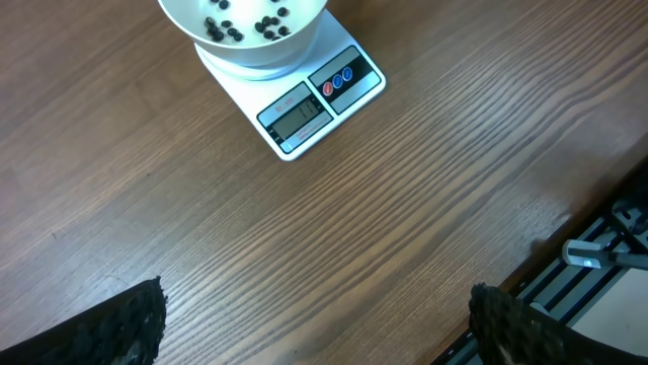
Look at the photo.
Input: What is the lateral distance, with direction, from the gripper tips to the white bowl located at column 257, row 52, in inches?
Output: left 2.4 in
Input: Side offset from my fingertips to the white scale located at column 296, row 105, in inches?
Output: left 1.3 in
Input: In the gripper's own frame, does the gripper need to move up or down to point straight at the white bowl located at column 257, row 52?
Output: up
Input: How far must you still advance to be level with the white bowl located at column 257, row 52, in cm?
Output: 24.3 cm
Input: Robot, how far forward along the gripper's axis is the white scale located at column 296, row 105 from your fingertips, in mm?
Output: 292 mm
